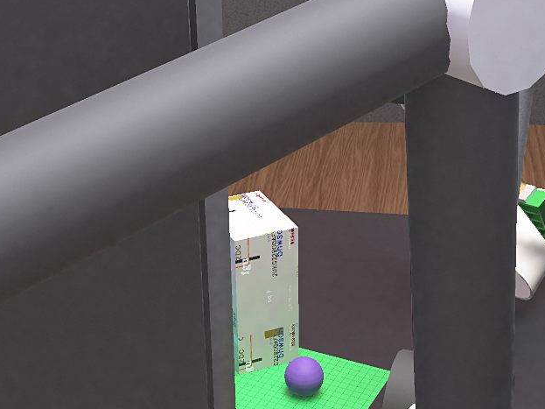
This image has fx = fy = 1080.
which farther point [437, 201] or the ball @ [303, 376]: the ball @ [303, 376]
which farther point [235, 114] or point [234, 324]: point [234, 324]
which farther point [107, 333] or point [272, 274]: point [272, 274]
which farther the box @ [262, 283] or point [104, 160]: the box @ [262, 283]
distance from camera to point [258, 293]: 43 inches
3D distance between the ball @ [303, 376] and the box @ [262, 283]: 4 inches
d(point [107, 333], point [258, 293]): 19 inches
